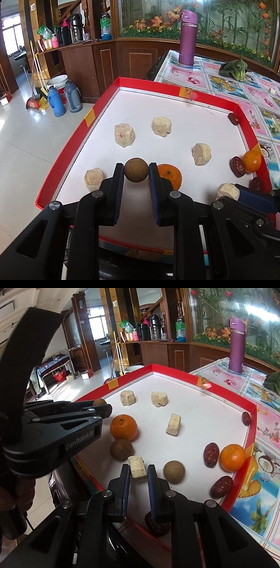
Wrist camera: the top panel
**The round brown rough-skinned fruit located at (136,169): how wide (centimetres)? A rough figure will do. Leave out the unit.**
2

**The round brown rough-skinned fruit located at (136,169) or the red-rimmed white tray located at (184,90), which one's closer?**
round brown rough-skinned fruit

